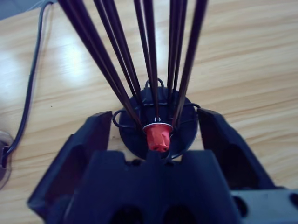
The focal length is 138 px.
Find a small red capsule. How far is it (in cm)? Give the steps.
Location: (157, 136)
Endpoints: (146, 135), (170, 138)
Size in pixels = √((170 - 146)² + (138 - 135)²) = 24 px
Physical size ≈ 2.7 cm
Distance = focal length × physical size / size in pixels = 138 × 2.7 / 24 = 15.5 cm
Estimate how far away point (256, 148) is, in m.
0.178
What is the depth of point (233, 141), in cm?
7.6
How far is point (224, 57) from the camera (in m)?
0.231
